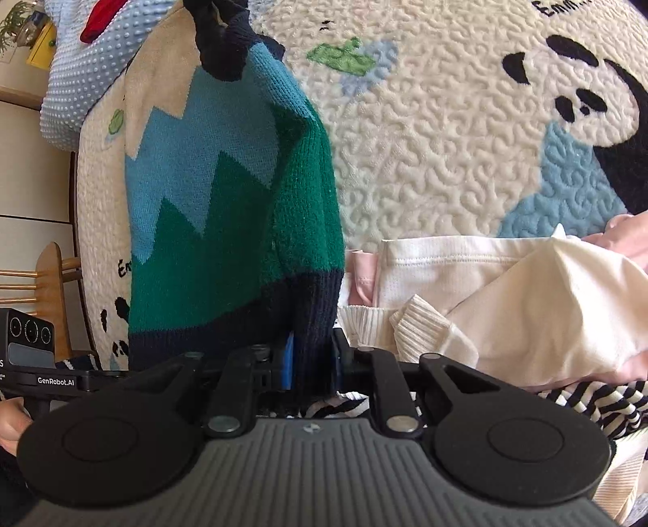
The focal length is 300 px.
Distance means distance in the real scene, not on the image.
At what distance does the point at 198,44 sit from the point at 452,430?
1.397 ft

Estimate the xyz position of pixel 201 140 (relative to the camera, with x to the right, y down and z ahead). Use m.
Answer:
(-0.107, -0.121, 0.261)

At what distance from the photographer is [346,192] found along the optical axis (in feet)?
0.732

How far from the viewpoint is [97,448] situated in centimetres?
4.1

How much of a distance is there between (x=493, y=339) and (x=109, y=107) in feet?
2.087

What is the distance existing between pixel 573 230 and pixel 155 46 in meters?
0.537

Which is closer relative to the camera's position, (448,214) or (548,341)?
(548,341)

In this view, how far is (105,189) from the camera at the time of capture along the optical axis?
37.8 cm

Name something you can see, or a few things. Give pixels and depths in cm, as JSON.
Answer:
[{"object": "pale blue dotted cushion", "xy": [89, 73], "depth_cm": 35.9}]

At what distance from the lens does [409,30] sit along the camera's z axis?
199 mm

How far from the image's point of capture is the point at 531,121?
16.1 centimetres

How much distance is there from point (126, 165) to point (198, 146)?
134 mm

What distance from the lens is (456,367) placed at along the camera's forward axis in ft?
0.260

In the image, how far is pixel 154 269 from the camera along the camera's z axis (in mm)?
282

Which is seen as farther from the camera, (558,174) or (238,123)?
(238,123)

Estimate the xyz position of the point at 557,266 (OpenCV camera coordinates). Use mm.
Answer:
(139, 0, 132)

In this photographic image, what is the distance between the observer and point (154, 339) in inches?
10.74

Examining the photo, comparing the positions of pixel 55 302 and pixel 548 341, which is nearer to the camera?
pixel 548 341
